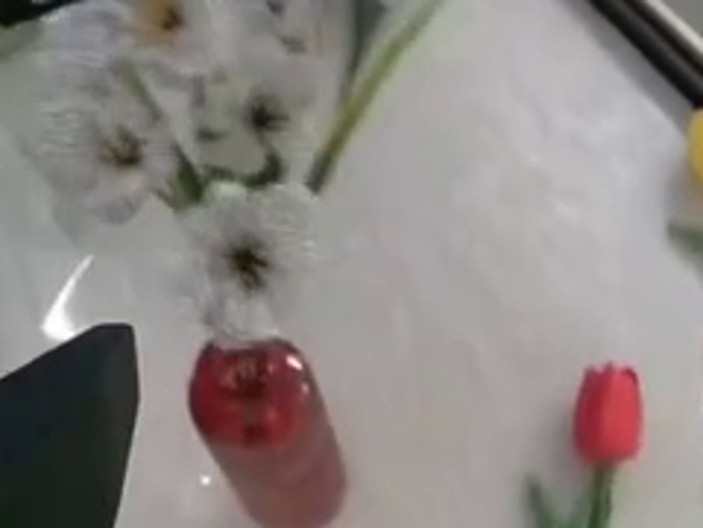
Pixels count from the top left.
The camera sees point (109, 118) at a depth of 8 in.
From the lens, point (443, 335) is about 20 in away.
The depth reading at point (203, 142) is 8 in.
